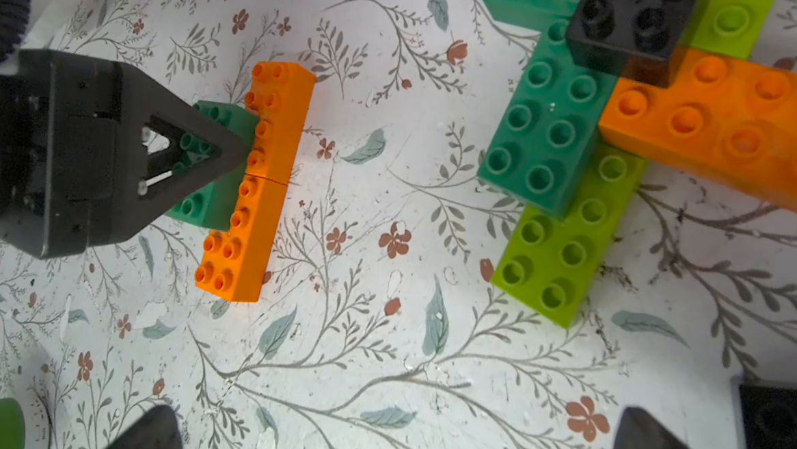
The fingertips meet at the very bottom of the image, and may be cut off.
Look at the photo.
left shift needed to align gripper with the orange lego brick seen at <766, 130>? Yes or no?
no
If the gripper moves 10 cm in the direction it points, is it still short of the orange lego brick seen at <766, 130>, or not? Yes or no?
no
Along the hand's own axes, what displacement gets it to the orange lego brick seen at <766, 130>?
right 10.5 cm, then up 3.9 cm, then forward 6.2 cm
